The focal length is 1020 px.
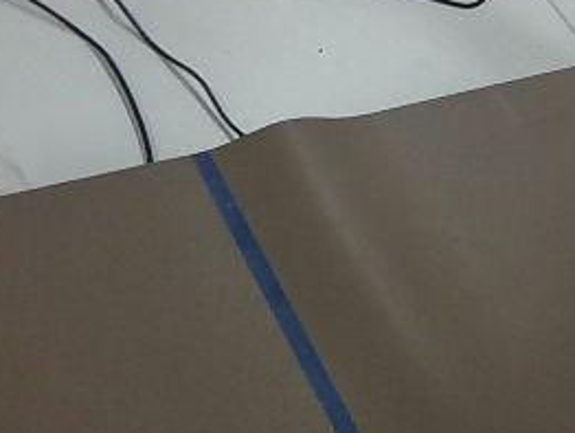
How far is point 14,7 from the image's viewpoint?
74.5 cm

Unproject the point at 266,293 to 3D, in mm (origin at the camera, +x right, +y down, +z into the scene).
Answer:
(-10, 38, 518)

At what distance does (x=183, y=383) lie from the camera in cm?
48.1

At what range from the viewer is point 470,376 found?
50.9 cm

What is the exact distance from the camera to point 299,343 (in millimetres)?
504

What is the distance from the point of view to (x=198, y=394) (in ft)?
1.573

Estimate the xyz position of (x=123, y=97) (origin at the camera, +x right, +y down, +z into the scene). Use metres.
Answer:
(-0.109, -0.081, 0.714)

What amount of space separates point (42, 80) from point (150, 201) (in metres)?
0.212

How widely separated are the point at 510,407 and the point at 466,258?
89mm

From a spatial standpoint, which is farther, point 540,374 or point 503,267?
point 503,267

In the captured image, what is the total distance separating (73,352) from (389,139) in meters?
0.218

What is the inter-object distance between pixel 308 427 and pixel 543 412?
121 millimetres

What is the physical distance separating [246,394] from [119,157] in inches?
9.79

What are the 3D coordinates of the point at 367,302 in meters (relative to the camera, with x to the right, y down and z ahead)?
(0.041, 0.044, 0.525)

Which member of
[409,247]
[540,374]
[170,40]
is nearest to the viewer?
[540,374]

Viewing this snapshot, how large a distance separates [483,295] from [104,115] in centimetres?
29.8

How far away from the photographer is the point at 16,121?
0.685 m

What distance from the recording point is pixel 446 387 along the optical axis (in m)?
0.504

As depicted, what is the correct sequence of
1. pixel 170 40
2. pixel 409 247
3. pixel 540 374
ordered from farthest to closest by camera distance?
pixel 170 40 > pixel 409 247 > pixel 540 374

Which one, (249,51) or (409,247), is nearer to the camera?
(409,247)

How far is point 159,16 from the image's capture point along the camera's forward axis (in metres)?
0.766

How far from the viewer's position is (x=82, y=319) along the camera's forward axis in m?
0.492

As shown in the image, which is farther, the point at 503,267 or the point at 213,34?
the point at 213,34
